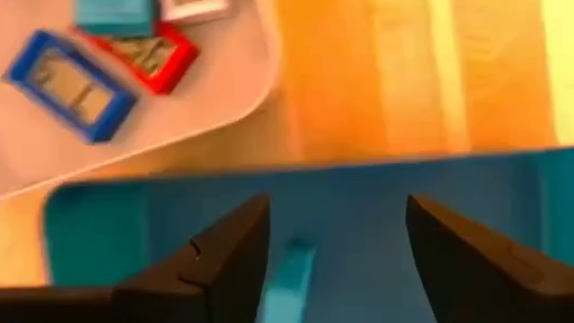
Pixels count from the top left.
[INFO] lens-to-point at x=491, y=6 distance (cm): 18.7
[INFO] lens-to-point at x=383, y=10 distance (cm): 19.4
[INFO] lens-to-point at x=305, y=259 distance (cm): 20.0
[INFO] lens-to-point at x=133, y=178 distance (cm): 21.3
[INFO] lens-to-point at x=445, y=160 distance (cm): 19.9
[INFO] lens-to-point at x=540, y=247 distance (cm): 19.6
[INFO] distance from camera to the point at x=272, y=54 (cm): 20.4
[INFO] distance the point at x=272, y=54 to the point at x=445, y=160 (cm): 11.3
